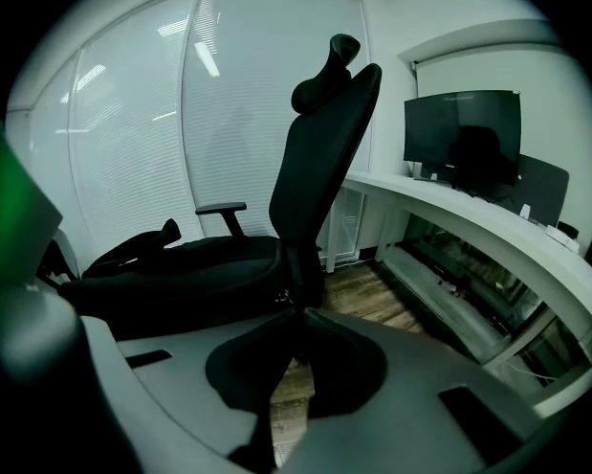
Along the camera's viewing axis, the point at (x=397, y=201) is 0.403 m out.
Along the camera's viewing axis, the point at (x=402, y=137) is 0.849 m out.
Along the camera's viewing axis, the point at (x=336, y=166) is 0.251 m out.
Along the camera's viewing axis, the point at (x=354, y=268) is 1.211 m out.
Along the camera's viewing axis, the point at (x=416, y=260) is 1.153 m out.
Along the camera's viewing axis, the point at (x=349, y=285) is 1.046 m out.
